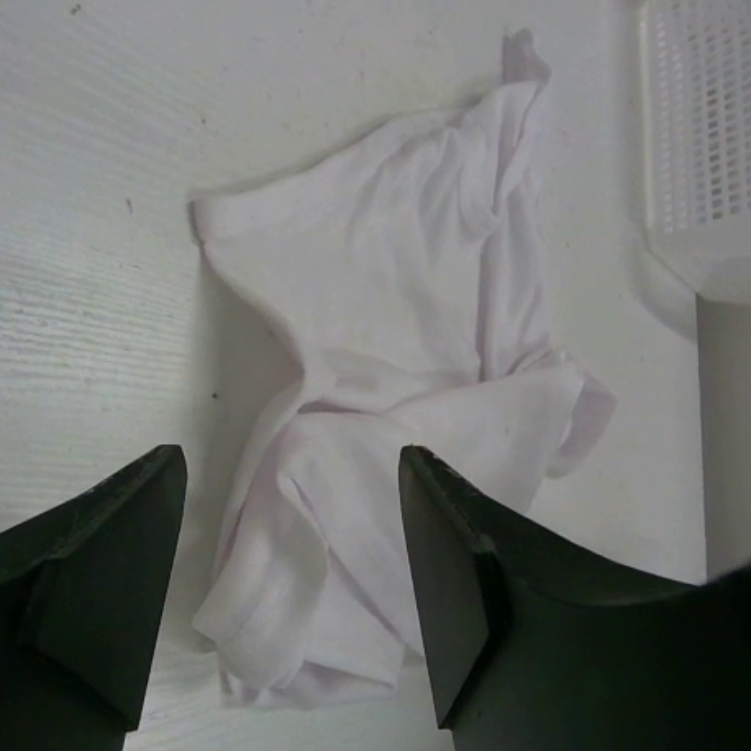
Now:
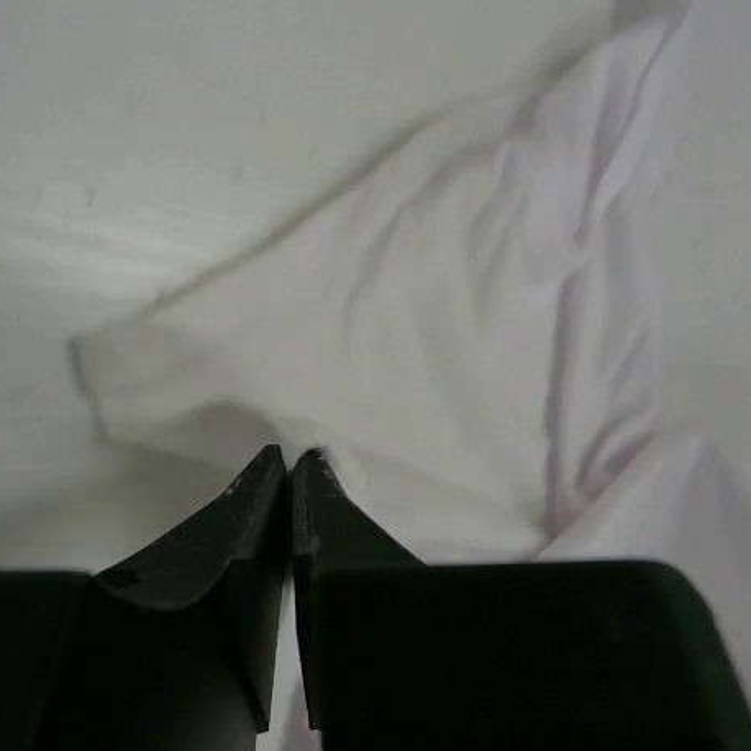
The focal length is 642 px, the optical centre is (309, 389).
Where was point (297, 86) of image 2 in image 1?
[319, 72]
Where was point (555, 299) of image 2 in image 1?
[478, 254]
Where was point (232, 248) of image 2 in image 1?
[282, 166]
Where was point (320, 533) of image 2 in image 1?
on the gripper
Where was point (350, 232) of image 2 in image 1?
[350, 173]
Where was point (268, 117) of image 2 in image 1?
[302, 87]
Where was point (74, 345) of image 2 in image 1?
[192, 204]
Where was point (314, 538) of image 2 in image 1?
on the gripper
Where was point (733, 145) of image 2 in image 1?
[587, 176]
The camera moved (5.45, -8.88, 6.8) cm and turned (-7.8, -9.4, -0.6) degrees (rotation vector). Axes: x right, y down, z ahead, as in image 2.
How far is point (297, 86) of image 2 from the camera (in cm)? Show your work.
Match in image 1: (319, 72)
Lens distortion: small
Corrected for the turn = (319, 72) rotated by (7.8, 9.4, 0.6) degrees = (435, -52)
Disparity in x = 435 − 297 = 138 px
Pixels from centre = 435 − 309 = 126 px
Depth = (focal length × move right − pixels from centre × move ahead) / disparity = (642 × 5.45 − 126 × 6.8) / 138 = (3498.9 − 856.8) / 138 = 2642.1 / 138 = 19.1 cm
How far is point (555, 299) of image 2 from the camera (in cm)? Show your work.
Match in image 1: (478, 254)
Lens distortion: small
Corrected for the turn = (478, 254) rotated by (7.8, 9.4, 0.6) degrees = (609, 150)
Disparity in y = 150 − 299 = -149 px
Pixels from centre = 150 − 389 = -239 px
Depth = (focal length × move down − pixels from centre × move ahead) / disparity = (642 × (-8.88) − (-239) × 6.8) / (-149) = (-5700.96 − (-1625.2)) / (-149) = -4075.76 / (-149) = 27.4 cm
